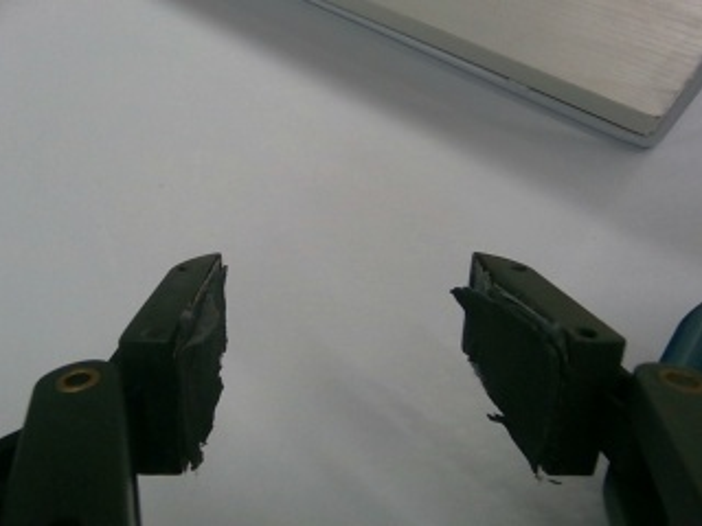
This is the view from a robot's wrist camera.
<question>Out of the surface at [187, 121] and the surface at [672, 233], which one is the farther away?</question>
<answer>The surface at [187, 121].</answer>
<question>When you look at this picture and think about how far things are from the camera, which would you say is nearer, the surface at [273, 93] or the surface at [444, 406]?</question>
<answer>The surface at [444, 406].</answer>
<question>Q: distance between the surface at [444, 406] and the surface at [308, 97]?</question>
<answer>15.3 centimetres.</answer>
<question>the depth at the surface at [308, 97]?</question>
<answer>22.8 centimetres.</answer>
